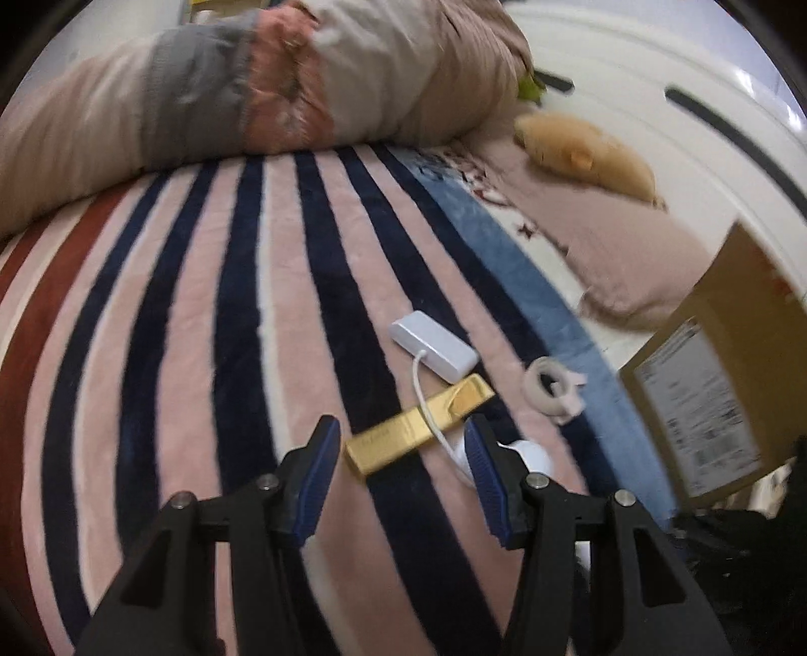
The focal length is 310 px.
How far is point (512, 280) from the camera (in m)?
0.272
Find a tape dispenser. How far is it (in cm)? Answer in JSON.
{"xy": [552, 387], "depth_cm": 19.6}
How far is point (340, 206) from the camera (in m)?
0.294
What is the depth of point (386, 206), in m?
0.311
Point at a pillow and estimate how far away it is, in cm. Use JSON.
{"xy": [620, 263], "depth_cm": 25.8}
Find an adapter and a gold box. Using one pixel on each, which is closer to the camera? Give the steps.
Adapter: pixel (433, 344), depth ≈ 18.2 cm
Gold box: pixel (418, 427), depth ≈ 14.8 cm
Comparison: 14.8 < 18.2
Closer: gold box
